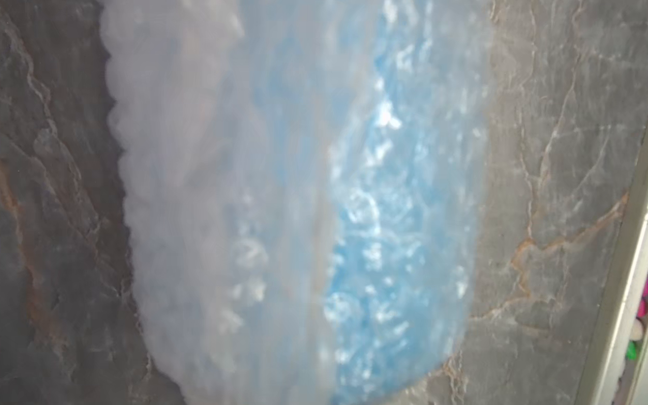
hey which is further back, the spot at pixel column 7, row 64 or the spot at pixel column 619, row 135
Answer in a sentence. Measured from the camera, the farther of the spot at pixel column 7, row 64 and the spot at pixel column 619, row 135 is the spot at pixel column 619, row 135.
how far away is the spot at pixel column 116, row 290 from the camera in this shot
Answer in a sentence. The photo places the spot at pixel column 116, row 290 at a depth of 146 mm.
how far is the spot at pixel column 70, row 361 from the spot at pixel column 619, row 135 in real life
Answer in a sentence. The 3D distance between the spot at pixel column 619, row 135 and the spot at pixel column 70, row 361 comes to 250 mm.
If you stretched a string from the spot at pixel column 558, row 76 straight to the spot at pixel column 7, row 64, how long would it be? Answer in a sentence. Between the spot at pixel column 558, row 76 and the spot at pixel column 7, row 64, the distance is 213 mm.
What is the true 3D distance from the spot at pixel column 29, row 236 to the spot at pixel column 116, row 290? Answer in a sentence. The real-world distance between the spot at pixel column 29, row 236 and the spot at pixel column 116, row 290 is approximately 39 mm.
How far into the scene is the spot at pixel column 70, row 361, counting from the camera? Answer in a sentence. The photo places the spot at pixel column 70, row 361 at a depth of 152 mm.
